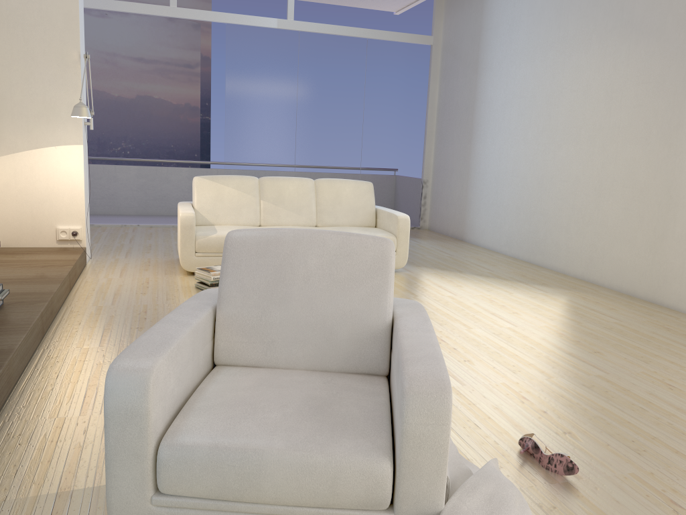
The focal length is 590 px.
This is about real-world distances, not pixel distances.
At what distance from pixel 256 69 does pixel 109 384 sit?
7200 millimetres

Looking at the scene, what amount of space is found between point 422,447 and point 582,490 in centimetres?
94

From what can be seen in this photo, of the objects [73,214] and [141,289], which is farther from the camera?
[73,214]

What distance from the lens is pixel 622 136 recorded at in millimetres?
5366

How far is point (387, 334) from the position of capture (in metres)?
2.08

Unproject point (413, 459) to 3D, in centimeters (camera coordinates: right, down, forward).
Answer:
(18, 52, 154)

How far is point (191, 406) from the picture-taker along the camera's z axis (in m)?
1.76

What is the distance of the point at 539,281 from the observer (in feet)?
18.8

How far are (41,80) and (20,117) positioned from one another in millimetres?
372

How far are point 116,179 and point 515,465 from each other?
26.2ft

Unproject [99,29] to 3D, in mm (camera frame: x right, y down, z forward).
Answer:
(-4989, -4674, 12173)

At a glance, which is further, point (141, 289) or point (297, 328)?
point (141, 289)

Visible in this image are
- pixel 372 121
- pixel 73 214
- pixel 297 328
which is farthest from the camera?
pixel 372 121

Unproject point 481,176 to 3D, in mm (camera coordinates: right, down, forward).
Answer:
(1799, -1050, 7724)

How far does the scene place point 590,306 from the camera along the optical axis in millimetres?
4840

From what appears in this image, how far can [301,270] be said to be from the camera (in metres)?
2.11

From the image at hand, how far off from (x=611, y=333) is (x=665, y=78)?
232 centimetres

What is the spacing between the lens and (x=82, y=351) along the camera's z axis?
10.7 feet

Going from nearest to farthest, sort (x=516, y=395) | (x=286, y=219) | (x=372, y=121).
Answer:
(x=516, y=395) < (x=286, y=219) < (x=372, y=121)

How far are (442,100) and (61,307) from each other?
6.37 m

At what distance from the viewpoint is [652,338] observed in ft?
13.2

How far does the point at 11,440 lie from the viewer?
228cm

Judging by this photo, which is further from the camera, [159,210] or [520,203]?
[159,210]
